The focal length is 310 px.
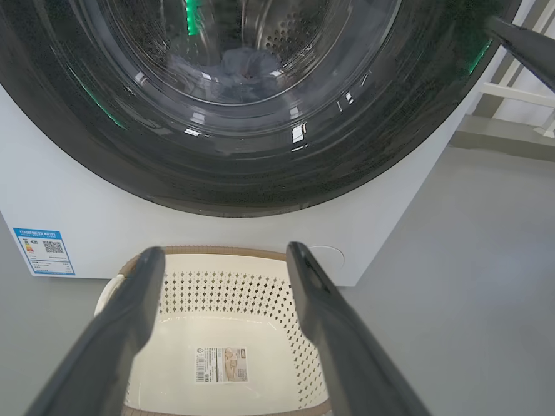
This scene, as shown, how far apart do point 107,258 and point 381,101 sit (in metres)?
0.442

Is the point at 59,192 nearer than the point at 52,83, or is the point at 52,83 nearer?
the point at 52,83

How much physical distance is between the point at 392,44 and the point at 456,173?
1.024m

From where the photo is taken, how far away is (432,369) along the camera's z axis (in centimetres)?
54.5

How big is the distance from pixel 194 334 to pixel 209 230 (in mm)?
172

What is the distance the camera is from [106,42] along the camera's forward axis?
27.8 centimetres

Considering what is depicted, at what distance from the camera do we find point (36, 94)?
254 mm

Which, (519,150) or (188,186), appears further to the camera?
(519,150)

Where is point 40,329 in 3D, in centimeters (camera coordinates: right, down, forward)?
(-35.9, 18.8, 41.7)

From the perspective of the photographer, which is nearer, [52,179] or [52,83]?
[52,83]

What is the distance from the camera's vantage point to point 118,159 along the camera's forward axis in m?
0.313

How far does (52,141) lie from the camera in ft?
1.022

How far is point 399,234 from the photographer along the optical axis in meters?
0.816

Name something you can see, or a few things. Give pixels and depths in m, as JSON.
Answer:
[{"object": "blue label", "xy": [43, 250], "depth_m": 0.420}, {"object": "basket", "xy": [223, 292], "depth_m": 0.494}, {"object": "washing machine door", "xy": [223, 181], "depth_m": 0.352}]

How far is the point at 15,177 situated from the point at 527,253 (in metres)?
1.135

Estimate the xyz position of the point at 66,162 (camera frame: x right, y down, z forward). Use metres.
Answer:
(-0.254, -0.053, 0.332)

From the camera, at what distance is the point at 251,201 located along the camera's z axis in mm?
371

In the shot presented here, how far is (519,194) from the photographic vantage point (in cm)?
115.4
